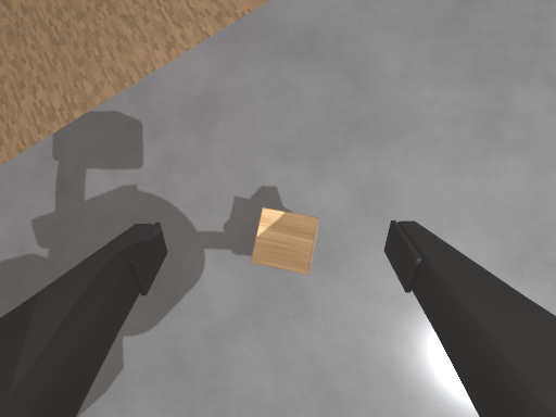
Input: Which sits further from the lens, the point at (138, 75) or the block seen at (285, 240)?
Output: The point at (138, 75).
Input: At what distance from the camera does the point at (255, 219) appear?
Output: About 20.7 centimeters.
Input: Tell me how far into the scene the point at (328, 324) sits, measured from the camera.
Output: About 18.6 centimeters.
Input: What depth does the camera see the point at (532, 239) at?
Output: About 18.1 centimeters.
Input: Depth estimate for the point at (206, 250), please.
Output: About 20.8 centimeters.
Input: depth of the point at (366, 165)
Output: About 20.5 centimeters.
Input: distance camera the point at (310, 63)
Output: About 22.8 centimeters.
